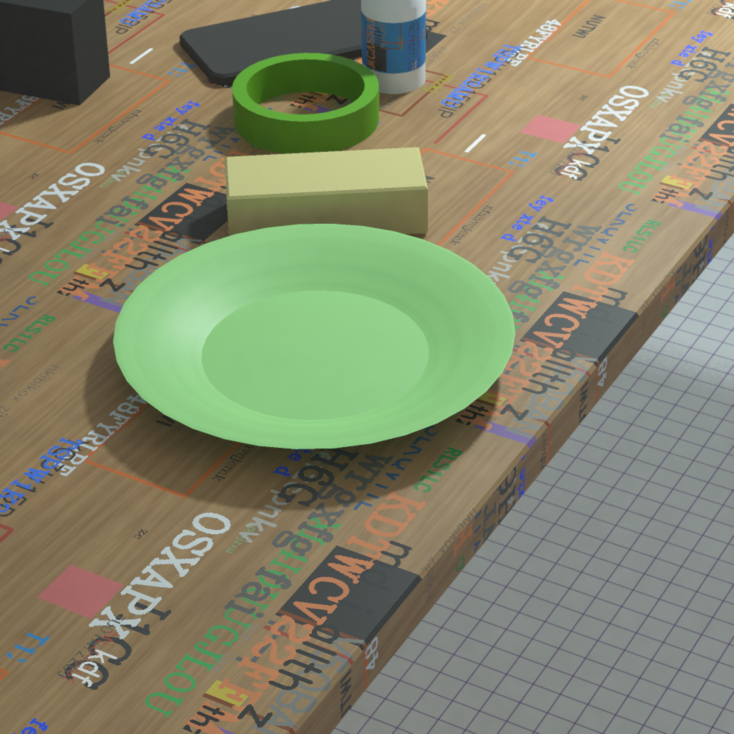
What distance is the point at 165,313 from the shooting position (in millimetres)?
1167

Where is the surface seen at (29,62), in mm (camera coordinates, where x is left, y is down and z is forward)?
(221, -199, 1391)

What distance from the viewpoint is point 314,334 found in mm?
1166

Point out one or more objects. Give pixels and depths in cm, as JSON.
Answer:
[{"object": "phone", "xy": [275, 37], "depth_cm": 145.5}]

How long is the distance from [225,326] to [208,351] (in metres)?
0.03

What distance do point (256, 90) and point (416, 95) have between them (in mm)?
106

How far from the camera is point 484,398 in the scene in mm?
1122

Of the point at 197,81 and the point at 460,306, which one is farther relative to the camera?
the point at 197,81

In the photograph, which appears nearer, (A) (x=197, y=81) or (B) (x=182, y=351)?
(B) (x=182, y=351)

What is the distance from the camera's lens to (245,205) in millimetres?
1235

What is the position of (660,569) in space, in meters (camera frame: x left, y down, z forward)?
(-0.310, 0.214, 2.245)

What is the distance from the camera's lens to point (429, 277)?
3.919ft

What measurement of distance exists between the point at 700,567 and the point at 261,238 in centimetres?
114.2

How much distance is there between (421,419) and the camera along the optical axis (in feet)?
3.54

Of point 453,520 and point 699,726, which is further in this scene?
point 699,726

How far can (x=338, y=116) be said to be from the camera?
132.9 cm

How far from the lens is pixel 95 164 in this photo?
133.0 cm

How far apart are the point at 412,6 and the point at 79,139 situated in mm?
231
